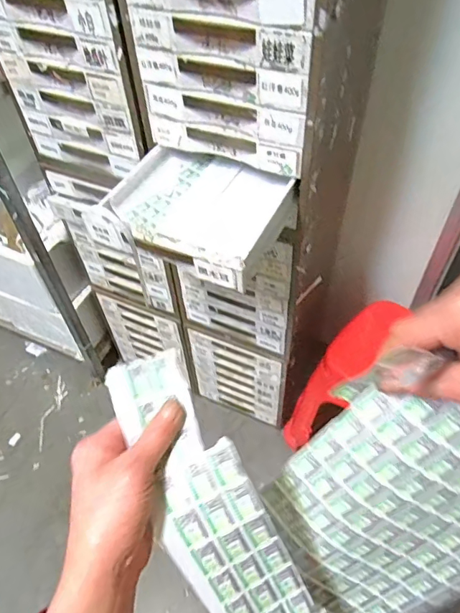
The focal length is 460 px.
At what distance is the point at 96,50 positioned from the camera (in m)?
0.706

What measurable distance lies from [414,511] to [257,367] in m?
0.834

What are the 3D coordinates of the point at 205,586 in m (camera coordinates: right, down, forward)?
(-0.017, 0.201, 0.329)

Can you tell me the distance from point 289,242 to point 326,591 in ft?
1.805

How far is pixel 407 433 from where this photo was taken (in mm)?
307

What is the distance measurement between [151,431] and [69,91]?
2.265 feet

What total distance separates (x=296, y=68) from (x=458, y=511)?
1.724ft

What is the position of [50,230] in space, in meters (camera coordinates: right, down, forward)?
(-0.467, -0.198, 1.201)

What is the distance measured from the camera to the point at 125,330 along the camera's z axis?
1.351m

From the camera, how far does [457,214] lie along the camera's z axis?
3.314ft

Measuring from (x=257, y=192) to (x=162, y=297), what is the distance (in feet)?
1.608

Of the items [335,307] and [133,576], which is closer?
[133,576]

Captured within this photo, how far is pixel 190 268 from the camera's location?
2.141 ft

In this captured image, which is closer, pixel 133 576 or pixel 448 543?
pixel 133 576

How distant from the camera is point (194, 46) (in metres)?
0.637

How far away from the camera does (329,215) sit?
1117 millimetres

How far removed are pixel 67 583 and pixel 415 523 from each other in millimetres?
247

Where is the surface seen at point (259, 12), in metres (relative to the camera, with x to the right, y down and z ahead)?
(0.036, -0.357, 0.560)

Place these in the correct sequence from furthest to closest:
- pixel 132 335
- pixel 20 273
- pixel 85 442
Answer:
pixel 132 335
pixel 20 273
pixel 85 442

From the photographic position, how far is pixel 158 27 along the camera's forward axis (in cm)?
63.3

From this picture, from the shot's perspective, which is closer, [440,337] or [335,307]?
[440,337]

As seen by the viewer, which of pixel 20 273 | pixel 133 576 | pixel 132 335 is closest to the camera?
pixel 133 576

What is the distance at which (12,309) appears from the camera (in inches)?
55.69
